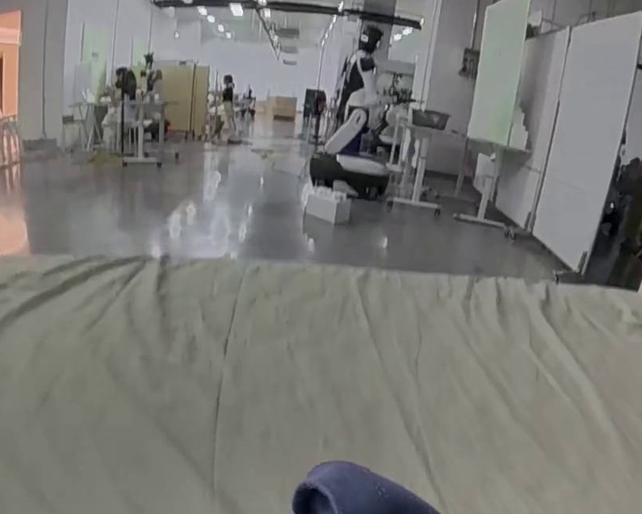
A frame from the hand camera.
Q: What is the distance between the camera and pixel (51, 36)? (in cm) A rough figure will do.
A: Estimated at 547 centimetres.
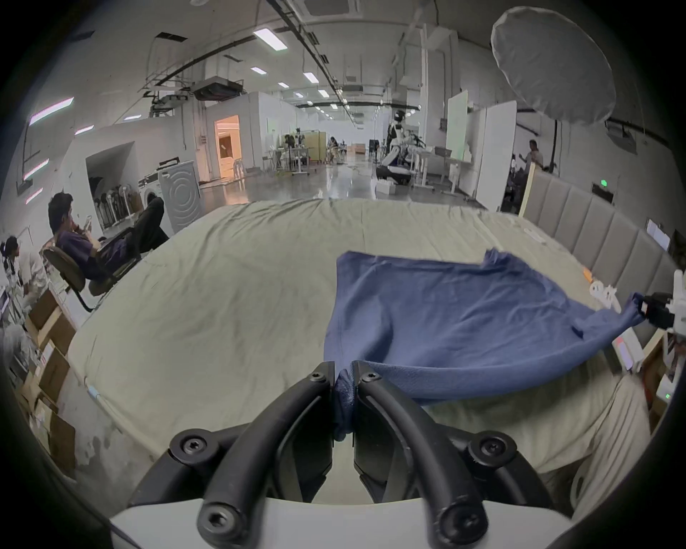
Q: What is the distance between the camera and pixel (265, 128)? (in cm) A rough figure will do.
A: Estimated at 533 centimetres.
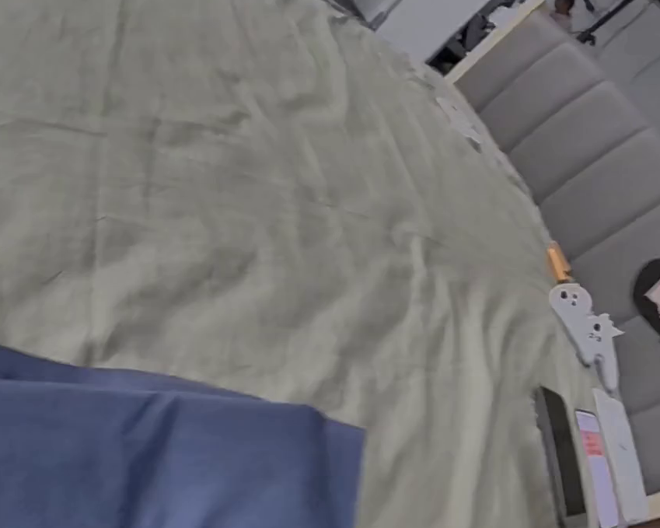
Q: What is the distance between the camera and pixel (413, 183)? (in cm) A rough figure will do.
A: Estimated at 55 centimetres.
